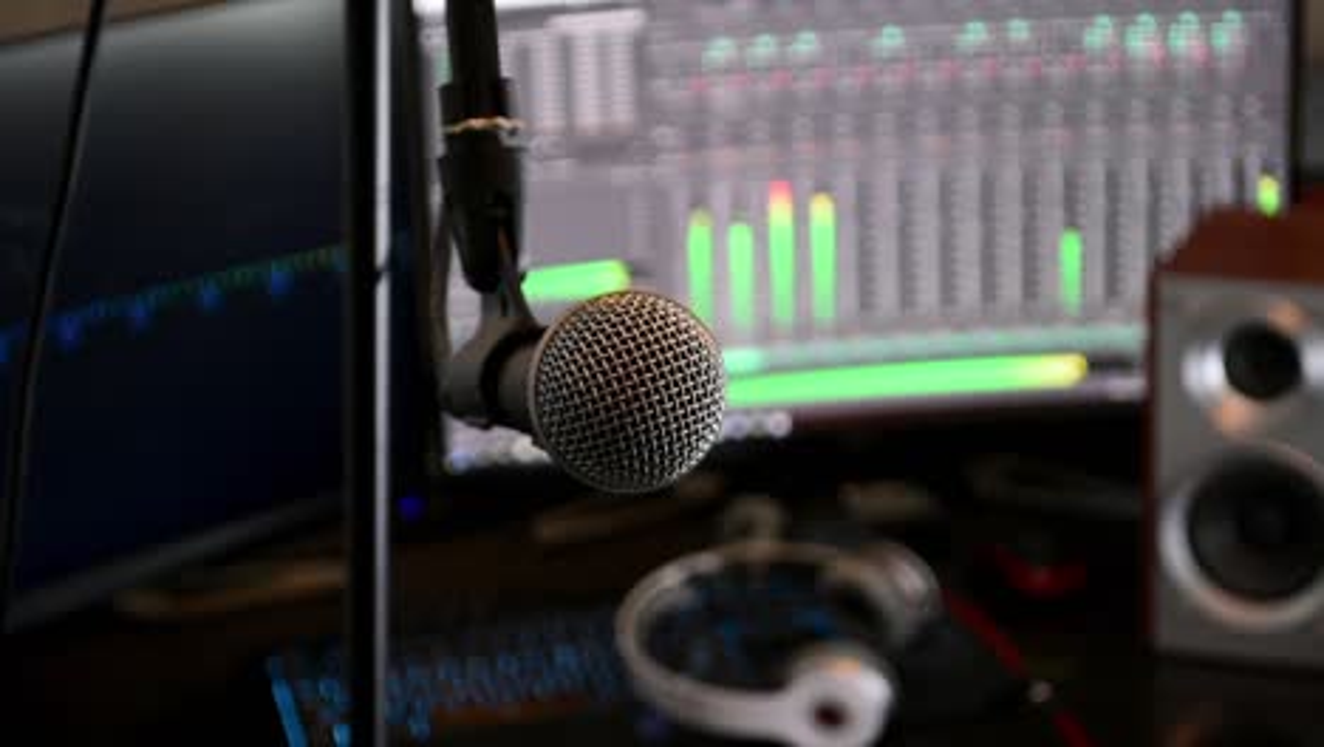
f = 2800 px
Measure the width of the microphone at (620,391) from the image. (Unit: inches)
It's about 2.4 in across.
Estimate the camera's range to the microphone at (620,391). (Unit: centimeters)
84.0 cm from the camera.
